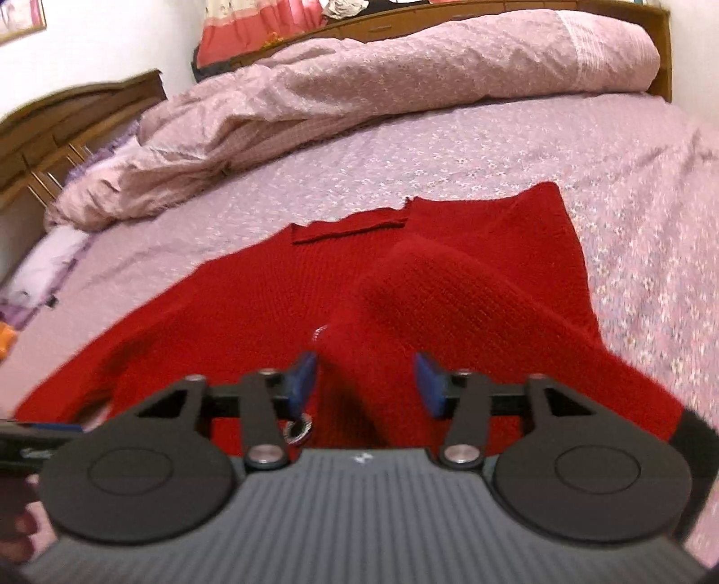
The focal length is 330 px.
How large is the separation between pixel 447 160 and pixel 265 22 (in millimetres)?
2436

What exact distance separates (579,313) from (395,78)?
53.3cm

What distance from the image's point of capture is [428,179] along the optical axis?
0.393 m

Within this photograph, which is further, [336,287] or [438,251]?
[336,287]

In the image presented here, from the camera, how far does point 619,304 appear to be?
0.185 meters

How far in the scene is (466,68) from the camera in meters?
0.508

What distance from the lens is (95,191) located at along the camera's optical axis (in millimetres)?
694

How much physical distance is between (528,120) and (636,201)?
27.8cm

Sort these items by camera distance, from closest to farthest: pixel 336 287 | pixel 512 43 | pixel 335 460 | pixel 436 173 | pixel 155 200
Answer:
pixel 335 460
pixel 336 287
pixel 436 173
pixel 512 43
pixel 155 200

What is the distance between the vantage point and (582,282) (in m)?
0.187

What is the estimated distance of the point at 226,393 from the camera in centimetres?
8.6

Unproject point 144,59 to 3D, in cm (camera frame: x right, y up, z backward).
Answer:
(-143.4, 142.2, -147.3)

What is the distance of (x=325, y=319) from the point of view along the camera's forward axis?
254mm

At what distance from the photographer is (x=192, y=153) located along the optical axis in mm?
609

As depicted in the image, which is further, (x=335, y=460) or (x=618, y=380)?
(x=618, y=380)

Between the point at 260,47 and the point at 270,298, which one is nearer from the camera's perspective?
the point at 270,298

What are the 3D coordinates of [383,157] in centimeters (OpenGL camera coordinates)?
(2.8, 18.1, -48.0)

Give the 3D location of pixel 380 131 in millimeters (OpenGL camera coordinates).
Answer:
(29, 269, -575)

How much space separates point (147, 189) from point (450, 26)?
2.517ft

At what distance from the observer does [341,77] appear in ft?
1.765

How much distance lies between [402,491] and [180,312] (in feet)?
1.023

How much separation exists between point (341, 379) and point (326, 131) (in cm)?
54.5

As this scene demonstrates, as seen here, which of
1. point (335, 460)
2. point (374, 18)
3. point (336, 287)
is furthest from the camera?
point (374, 18)
